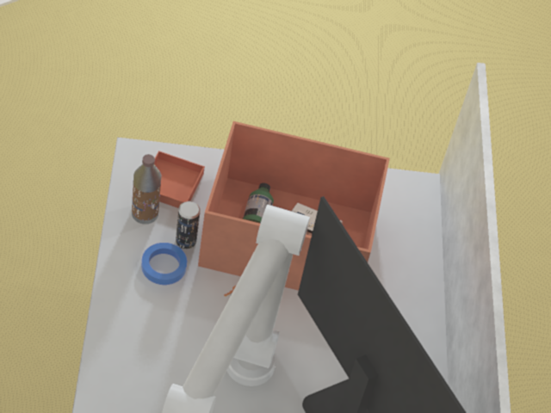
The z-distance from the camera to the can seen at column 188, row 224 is 3.14 metres.
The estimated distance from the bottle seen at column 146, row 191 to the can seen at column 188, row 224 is 0.13 metres.
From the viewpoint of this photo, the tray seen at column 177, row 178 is 3.36 metres away.
